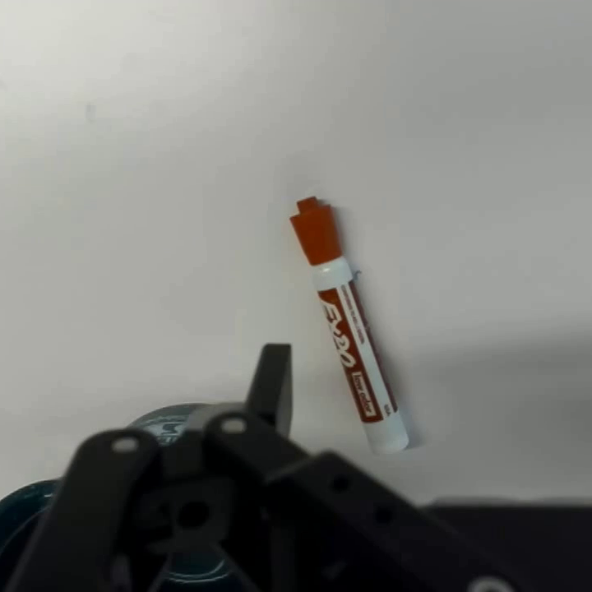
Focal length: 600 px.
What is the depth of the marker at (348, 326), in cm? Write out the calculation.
Actual size ≈ 12.1 cm
Opposite edges: (306, 199), (391, 452)
Apparent size = √((391 - 306)² + (452 - 199)²) = 267 px
Distance from the camera = focal length · actual size / apparent size = 600 · 12.1 / 267 = 27.2 cm
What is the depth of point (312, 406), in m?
0.290
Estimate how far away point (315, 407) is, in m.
0.290
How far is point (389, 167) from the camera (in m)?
0.266
